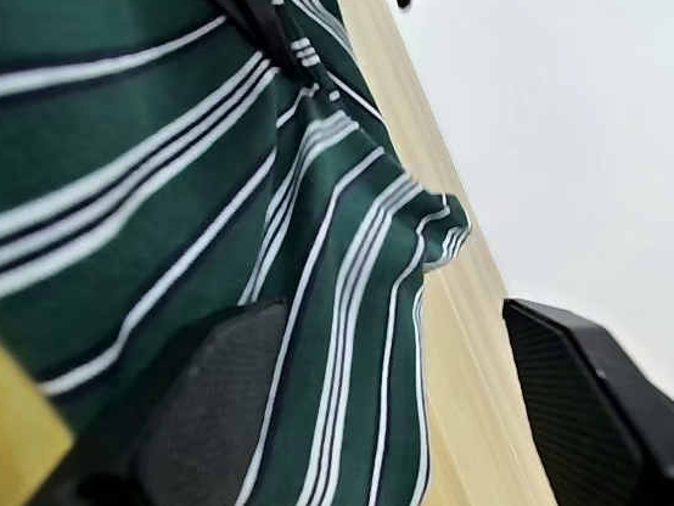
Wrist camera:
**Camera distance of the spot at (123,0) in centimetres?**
10.8

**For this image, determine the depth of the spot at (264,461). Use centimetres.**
9.5

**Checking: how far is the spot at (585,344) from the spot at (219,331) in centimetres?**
6.7

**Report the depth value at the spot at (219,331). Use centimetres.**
7.0

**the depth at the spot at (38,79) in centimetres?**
8.5

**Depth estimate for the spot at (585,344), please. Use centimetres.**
6.2

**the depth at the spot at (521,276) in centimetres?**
56.2

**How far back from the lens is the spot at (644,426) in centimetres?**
4.9

